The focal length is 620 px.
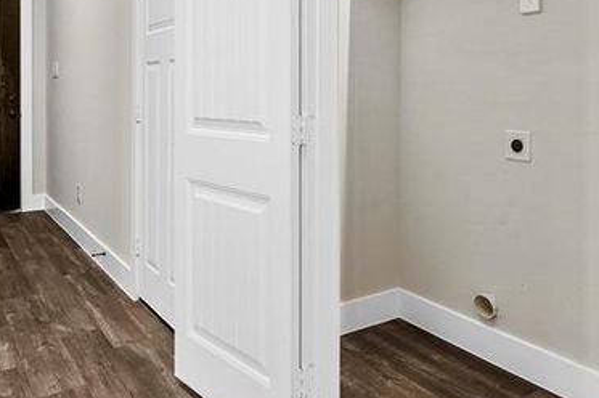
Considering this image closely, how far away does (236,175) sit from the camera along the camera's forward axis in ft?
7.02

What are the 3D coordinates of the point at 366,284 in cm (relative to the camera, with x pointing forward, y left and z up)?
(313, -34, -39)

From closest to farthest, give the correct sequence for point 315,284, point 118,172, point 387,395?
point 315,284 < point 387,395 < point 118,172

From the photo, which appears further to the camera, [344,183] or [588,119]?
[344,183]

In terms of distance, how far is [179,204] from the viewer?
2.52 meters

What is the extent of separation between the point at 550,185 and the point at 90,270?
291 cm

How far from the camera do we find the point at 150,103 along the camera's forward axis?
3.30m

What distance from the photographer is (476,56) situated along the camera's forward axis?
8.44 feet

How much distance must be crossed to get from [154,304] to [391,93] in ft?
5.24

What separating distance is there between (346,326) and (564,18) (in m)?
1.70

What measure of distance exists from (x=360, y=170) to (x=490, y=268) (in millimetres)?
759

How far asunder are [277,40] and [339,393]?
124 cm

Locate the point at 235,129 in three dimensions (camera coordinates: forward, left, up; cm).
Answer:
(215, 21, 25)

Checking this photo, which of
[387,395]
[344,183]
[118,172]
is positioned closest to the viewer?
[387,395]

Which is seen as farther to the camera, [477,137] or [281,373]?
[477,137]

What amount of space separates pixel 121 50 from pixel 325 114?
220 centimetres

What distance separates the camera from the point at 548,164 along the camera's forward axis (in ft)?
7.65

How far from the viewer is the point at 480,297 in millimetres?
2713

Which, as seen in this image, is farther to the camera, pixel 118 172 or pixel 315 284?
pixel 118 172

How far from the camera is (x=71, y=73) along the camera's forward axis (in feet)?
16.0

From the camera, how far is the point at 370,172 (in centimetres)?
304

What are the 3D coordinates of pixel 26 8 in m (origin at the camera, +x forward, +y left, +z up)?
(5.55, 2.41, 1.72)

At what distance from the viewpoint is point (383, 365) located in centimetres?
271
